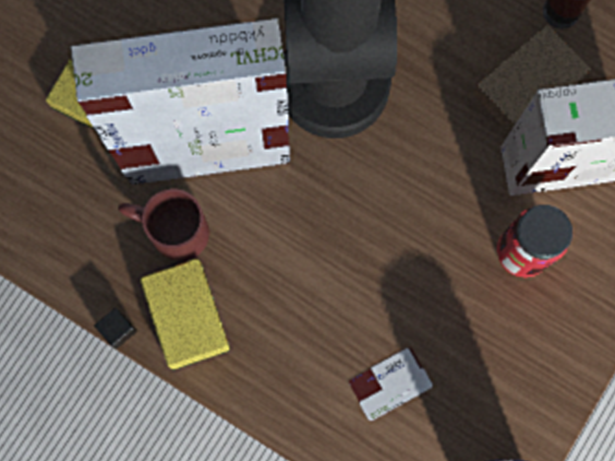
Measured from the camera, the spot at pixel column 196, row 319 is 113.9 cm away.
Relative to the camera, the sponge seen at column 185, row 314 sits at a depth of 114.0 cm.
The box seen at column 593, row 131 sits 102.3 cm from the camera.
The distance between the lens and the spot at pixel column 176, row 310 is 114.1 cm.
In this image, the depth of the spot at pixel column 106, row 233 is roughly 119.9 cm.
